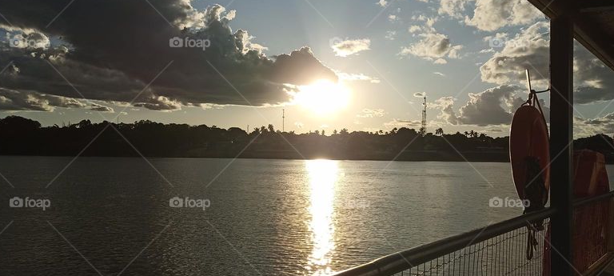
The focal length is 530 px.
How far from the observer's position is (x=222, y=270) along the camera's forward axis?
975 inches

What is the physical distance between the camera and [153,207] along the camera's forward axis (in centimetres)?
5274

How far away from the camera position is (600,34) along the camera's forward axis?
6.11m

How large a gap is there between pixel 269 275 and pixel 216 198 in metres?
40.9

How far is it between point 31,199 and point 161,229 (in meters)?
26.3

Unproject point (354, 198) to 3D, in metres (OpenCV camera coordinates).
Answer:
(6.04, 7.69, 66.61)

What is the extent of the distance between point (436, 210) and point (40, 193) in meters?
52.2

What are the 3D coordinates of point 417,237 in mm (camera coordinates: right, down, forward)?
(6997, 6263, 33040)

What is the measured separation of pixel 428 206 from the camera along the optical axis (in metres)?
53.7

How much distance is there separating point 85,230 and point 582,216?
38.1 metres

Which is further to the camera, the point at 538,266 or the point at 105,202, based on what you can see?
the point at 105,202

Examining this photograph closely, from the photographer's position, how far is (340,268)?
83.8 ft

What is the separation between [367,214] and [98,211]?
24614 millimetres

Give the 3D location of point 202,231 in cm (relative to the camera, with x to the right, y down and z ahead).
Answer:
(-723, 651, 3716)

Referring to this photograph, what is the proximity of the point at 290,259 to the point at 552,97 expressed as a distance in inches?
943

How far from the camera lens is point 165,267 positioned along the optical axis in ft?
85.8

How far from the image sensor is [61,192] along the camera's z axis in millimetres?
71605

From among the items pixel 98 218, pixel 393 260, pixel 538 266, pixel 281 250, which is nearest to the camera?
pixel 393 260

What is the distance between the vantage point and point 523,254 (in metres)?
21.9

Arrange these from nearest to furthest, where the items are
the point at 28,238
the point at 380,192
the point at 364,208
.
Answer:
the point at 28,238 < the point at 364,208 < the point at 380,192

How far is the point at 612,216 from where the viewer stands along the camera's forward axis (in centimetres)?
680

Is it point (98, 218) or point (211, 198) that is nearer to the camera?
point (98, 218)

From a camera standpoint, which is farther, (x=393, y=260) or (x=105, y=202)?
(x=105, y=202)
